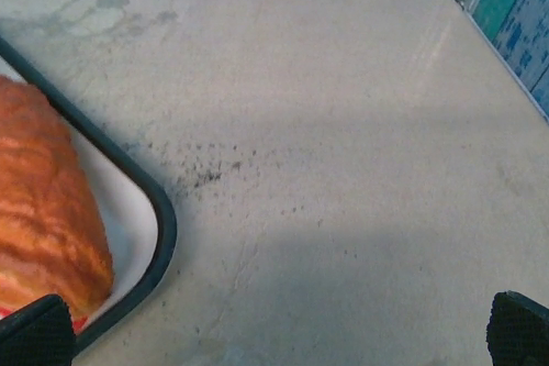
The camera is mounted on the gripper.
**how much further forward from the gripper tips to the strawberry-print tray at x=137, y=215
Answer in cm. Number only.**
9.8

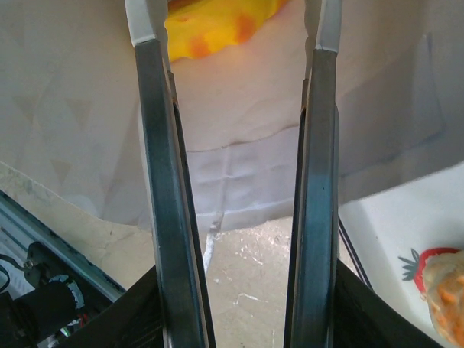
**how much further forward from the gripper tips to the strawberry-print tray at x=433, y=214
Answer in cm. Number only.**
10.9

